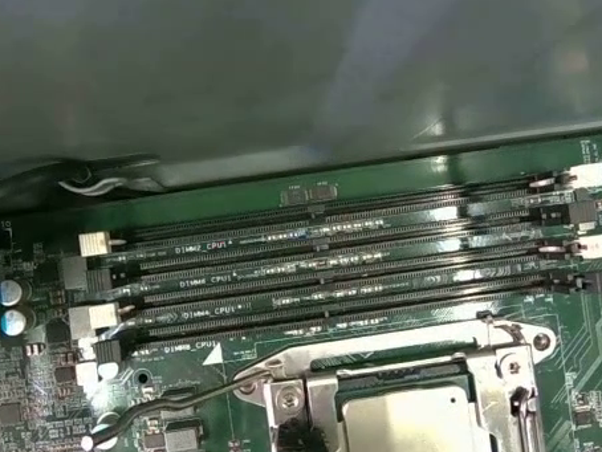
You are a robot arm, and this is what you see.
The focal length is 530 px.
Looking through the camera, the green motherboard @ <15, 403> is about 6.2 inches away.
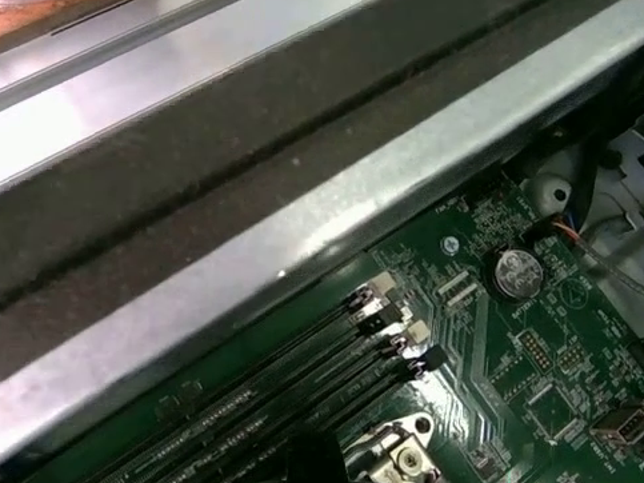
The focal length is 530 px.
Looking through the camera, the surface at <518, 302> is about 8.3 inches away.
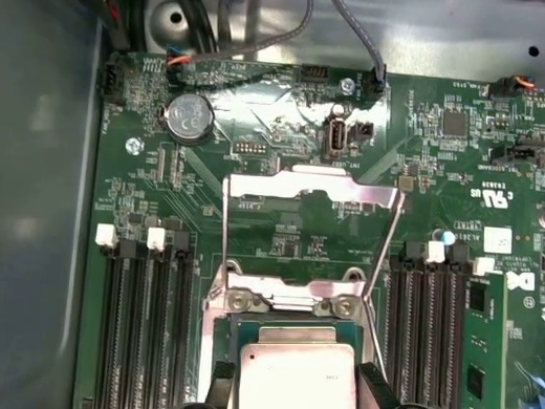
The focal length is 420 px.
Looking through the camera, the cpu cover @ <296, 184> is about 5.4 inches away.
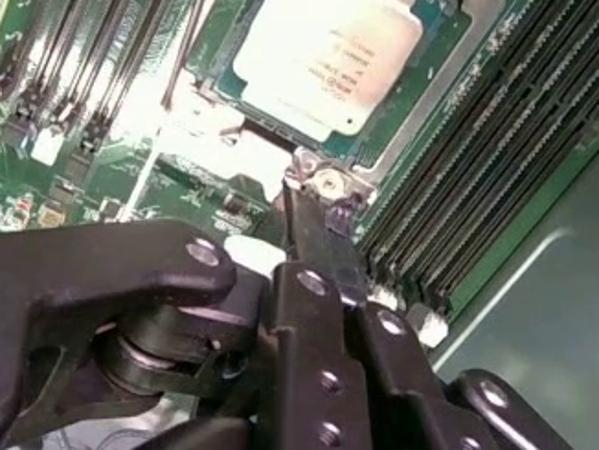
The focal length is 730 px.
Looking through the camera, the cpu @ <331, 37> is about 8.1 inches away.
